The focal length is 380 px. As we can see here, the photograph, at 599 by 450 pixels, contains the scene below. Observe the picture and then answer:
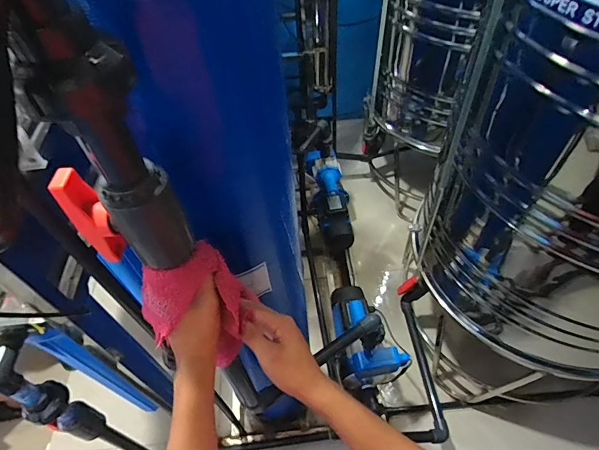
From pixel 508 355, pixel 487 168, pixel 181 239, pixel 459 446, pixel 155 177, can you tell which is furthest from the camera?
pixel 459 446

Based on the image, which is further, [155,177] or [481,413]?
[481,413]

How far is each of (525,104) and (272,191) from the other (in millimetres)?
499

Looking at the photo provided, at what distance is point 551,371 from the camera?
98.3cm

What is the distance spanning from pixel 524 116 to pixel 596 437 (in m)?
1.225

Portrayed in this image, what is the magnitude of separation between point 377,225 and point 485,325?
2.601ft

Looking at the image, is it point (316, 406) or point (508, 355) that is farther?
point (508, 355)

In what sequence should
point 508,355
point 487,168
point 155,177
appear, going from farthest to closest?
point 508,355 → point 487,168 → point 155,177

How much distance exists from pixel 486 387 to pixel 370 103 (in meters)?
1.203

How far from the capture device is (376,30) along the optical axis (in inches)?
56.60

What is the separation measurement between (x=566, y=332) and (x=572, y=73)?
0.594m

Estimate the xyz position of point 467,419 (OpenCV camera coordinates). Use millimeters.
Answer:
(569, 658, 1292)

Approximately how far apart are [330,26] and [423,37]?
0.365 metres

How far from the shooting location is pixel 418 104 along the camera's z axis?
4.943 feet

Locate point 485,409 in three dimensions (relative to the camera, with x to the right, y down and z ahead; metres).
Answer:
(0.635, 0.629, 1.303)

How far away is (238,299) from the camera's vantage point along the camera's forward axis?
0.425 m

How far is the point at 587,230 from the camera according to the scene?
66.8cm

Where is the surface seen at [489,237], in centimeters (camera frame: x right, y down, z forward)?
(56.0, 3.6, 112.6)

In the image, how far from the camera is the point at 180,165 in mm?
429

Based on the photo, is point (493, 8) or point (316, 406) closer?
point (316, 406)

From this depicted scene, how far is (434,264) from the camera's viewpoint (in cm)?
113.3

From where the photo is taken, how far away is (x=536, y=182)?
26.86 inches

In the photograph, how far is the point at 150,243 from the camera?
34.0 centimetres
